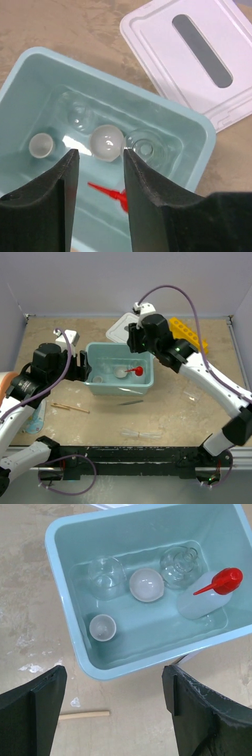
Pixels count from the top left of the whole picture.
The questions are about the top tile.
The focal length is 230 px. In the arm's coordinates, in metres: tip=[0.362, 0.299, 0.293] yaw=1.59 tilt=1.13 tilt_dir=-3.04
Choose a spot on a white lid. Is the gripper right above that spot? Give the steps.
White lid: pixel (205, 58)
Going straight down, the gripper lands at: (127, 171)
Gap right in the image ≈ 0.150 m
Gap up in the image ≈ 0.207 m
Image right, in the arm's axes = (cos(yaw), sin(yaw)) = (cos(1.59), sin(1.59)) = (-0.019, 1.000)
Image up, in the arm's axes = (-sin(yaw), cos(yaw)) = (-1.000, -0.019)
Move = gap right × image right + gap up × image up = 0.150 × (-0.019, 1.000) + 0.207 × (-1.000, -0.019) = (-0.210, 0.146) m
Target = tip + move = (0.362, 0.299) + (-0.210, 0.146) = (0.152, 0.445) m
Length of the move = √((-0.210)² + 0.146²) = 0.256 m
Lined up (within 0.02 m)? 0.256 ≥ 0.02, so no
